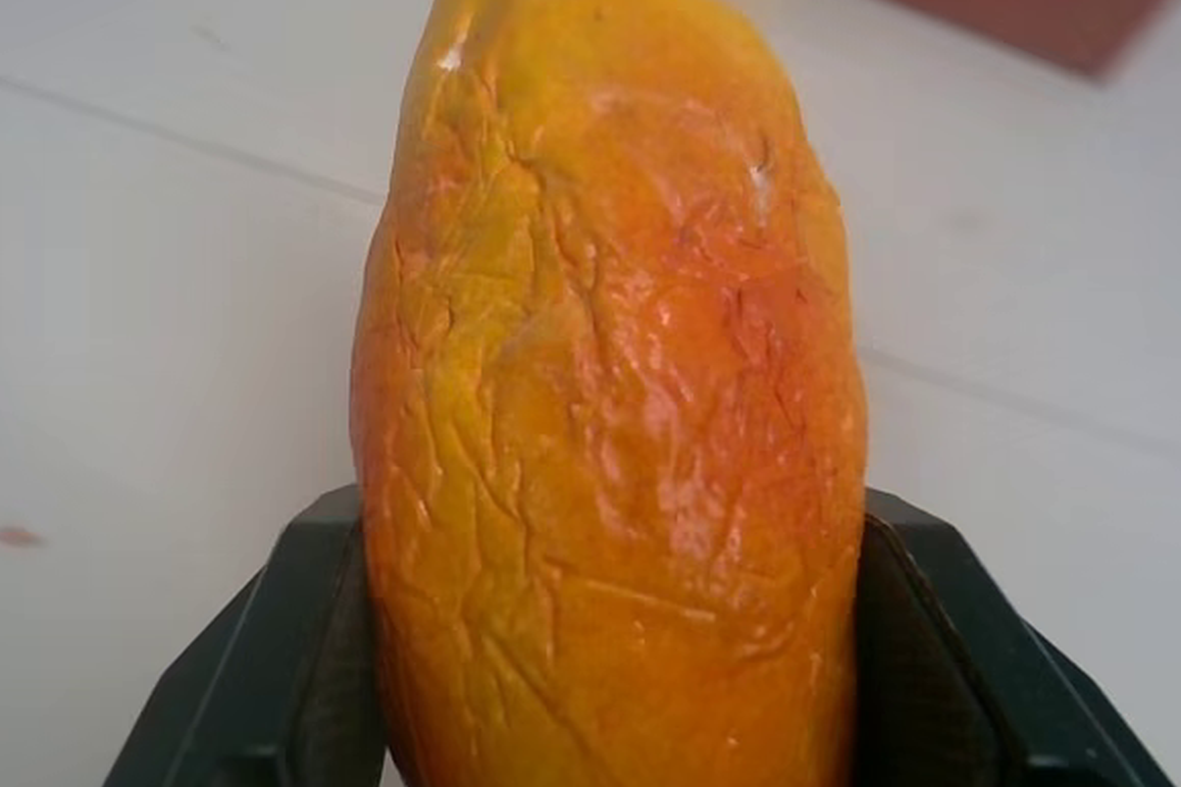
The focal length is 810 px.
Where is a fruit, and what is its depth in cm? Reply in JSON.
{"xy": [608, 455], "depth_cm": 6.1}
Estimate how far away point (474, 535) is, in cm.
6.3
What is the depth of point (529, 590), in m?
0.06
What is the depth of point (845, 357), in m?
0.07
